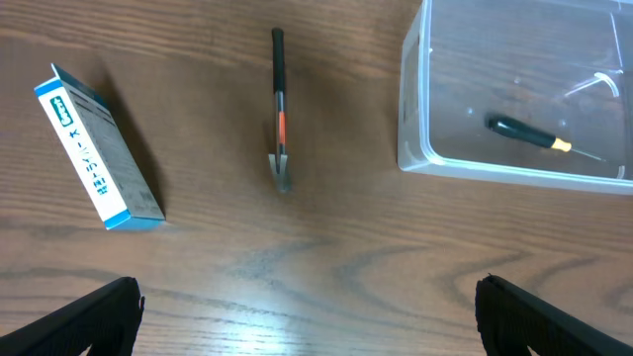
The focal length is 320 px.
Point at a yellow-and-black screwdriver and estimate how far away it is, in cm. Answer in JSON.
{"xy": [501, 124], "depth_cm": 36.7}
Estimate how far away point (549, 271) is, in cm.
35.4
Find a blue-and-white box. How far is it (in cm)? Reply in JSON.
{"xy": [75, 108], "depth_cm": 26.0}
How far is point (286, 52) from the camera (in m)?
0.368
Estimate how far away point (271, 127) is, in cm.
35.1
